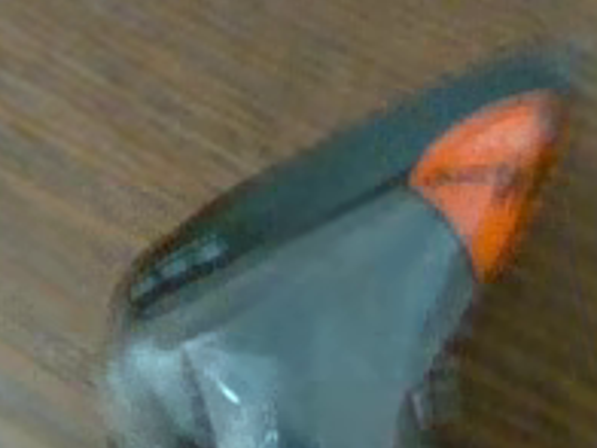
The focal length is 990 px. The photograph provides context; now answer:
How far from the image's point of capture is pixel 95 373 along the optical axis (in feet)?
0.434

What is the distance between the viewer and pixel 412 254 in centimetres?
8.9

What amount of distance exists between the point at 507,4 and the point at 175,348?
0.069 meters

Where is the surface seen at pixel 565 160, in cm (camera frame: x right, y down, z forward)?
(3.4, -0.8, 12.4)

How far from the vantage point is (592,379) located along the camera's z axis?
0.118 m

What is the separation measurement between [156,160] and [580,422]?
6.5cm

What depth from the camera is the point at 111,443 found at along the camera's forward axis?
5.10 inches

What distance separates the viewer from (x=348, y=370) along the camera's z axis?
0.273 ft

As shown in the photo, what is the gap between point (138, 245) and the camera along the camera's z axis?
135 millimetres

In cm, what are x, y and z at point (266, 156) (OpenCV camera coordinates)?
(-0.4, -0.9, 13.3)

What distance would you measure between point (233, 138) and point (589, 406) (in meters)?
0.058

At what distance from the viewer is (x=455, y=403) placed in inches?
4.75

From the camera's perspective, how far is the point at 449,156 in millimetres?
96

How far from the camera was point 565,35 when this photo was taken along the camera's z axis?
5.00 inches

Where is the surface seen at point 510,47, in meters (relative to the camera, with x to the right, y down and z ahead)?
(0.027, -0.022, 0.128)
